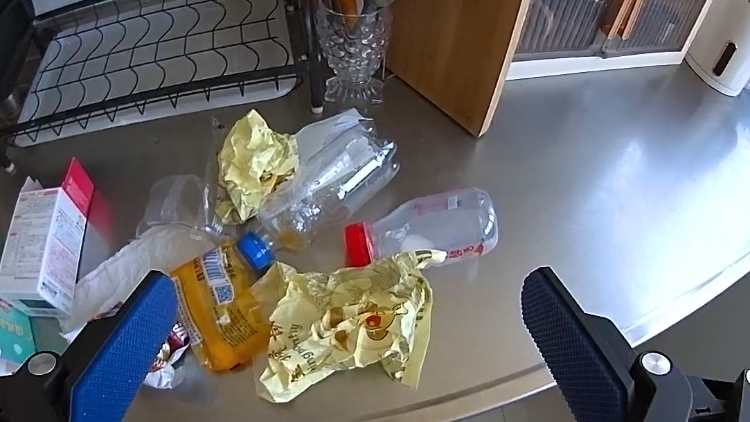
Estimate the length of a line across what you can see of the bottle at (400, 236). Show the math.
Actual span ≈ 12.1 cm
Endpoints: (346, 248), (495, 216)
Span in the image = √((495 − 346)² + (248 − 216)²) = 152 px
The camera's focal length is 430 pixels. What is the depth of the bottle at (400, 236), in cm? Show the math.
Depth = focal length × actual span ÷ span in the image = 430 × 12.1 ÷ 152 = 34.2 cm
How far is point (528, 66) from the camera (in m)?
0.50
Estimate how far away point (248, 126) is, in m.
0.36
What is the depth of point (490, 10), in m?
0.34
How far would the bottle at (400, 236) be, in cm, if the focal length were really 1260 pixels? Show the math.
Depth = focal length × actual span ÷ span in the image = 1260 × 12.1 ÷ 152 = 100.3 cm
